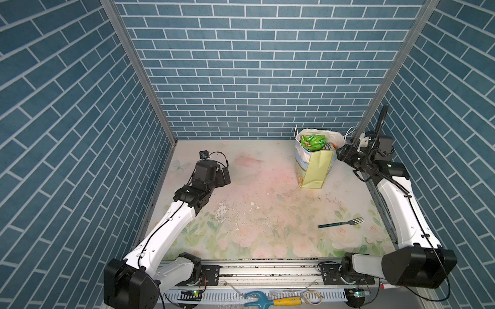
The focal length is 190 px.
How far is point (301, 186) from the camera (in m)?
1.018
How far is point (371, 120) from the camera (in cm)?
112.2
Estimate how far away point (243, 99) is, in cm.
105.6
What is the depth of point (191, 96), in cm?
104.3
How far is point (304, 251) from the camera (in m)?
0.816
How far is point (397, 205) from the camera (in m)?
0.465
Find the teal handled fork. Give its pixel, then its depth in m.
(357, 221), 0.890 m
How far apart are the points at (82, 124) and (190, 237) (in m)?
0.588
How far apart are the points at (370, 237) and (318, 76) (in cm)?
79.8
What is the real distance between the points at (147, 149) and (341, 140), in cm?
98.3
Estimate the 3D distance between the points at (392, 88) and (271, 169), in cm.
74.3
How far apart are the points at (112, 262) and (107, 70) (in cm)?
70.6
